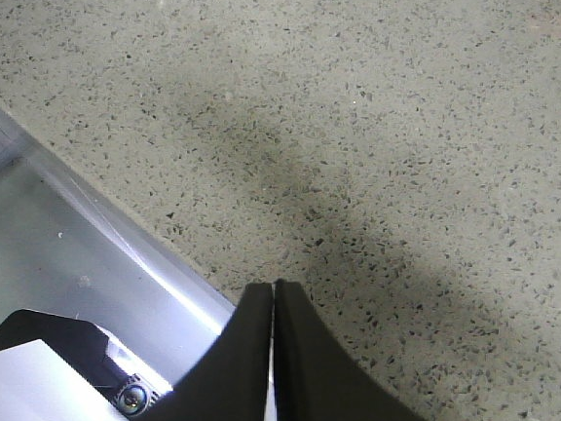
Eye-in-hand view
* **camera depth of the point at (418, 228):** 20.9 centimeters
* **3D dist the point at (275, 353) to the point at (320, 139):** 14.3 centimeters
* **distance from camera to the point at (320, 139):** 22.6 centimeters
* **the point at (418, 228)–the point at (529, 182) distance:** 5.8 centimeters
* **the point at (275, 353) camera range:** 9.9 centimeters
